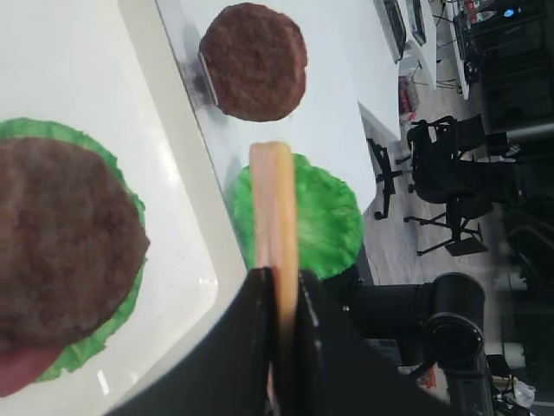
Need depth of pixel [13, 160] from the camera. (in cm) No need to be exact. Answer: around 17 centimetres
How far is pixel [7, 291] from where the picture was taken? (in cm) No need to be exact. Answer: around 16 centimetres
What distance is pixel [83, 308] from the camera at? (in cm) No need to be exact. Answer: around 18 centimetres
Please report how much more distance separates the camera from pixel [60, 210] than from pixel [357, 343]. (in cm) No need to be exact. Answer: around 10 centimetres
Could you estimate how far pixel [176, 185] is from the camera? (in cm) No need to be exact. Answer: around 30 centimetres
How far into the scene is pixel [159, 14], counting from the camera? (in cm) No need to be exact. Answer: around 28 centimetres
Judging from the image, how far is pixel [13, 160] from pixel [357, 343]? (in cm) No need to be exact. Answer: around 15 centimetres
